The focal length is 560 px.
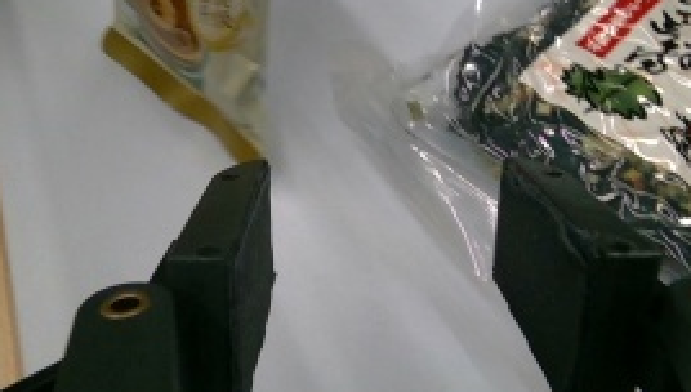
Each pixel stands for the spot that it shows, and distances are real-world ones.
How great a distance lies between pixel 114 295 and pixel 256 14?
132 millimetres

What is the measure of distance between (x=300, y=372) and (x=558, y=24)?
0.17 metres

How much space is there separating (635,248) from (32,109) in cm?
25.0

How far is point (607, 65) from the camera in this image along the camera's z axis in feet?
0.72

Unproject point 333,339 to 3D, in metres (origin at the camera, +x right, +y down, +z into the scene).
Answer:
(-0.004, 0.045, 0.180)

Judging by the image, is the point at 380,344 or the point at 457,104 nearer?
the point at 380,344

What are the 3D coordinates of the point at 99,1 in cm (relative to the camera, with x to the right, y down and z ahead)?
(-12.8, -10.2, 28.4)

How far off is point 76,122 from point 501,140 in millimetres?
177

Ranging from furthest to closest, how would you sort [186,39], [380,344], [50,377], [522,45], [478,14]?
[478,14], [522,45], [186,39], [380,344], [50,377]

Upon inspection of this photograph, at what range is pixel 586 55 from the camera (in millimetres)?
222

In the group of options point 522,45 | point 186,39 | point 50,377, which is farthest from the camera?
point 522,45

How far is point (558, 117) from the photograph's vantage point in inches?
8.10

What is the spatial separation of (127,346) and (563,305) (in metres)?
0.06

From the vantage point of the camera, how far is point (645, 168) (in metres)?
0.19

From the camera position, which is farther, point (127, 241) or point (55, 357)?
point (127, 241)

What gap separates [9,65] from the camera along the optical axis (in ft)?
0.85

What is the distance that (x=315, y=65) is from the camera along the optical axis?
250mm

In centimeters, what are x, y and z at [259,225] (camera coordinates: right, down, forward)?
(-1.4, 0.5, 8.8)

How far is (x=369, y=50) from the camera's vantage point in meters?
0.25

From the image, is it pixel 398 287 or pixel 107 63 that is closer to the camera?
pixel 398 287

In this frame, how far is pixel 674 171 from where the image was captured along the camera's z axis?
0.630 feet

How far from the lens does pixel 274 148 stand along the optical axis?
0.735ft

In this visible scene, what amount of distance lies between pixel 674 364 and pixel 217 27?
0.542 ft
